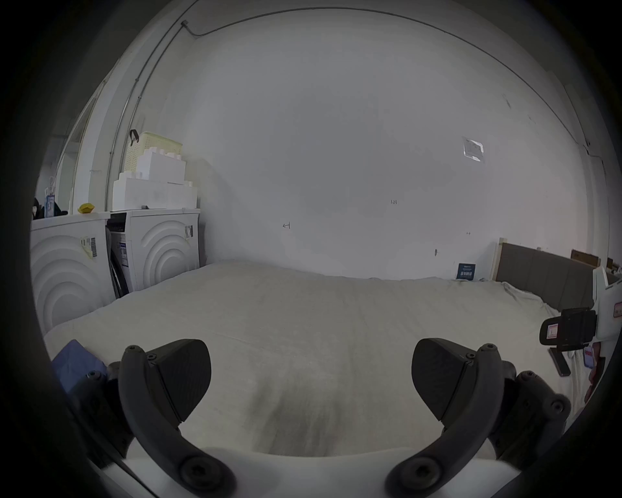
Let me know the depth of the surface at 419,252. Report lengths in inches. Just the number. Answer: 41.2
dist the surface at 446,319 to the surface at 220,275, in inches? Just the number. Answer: 39.4
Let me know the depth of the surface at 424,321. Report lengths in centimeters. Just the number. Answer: 53.0
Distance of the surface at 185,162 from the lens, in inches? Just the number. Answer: 35.6
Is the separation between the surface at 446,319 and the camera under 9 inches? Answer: nope
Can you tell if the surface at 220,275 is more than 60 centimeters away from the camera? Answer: yep
